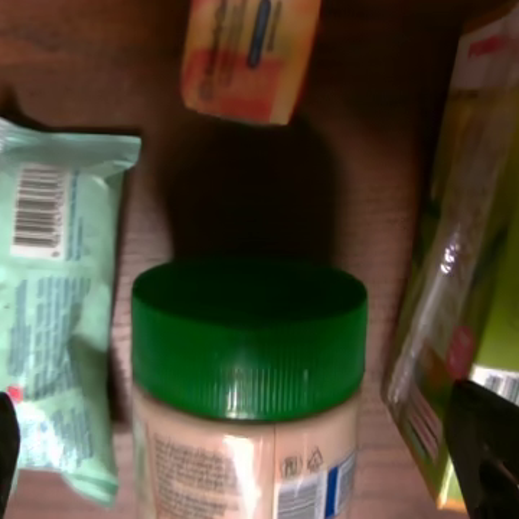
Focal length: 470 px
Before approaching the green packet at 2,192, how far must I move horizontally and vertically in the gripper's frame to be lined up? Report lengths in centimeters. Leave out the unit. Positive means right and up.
[-6.6, 3.1]

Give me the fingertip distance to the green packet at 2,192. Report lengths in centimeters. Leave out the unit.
9.6

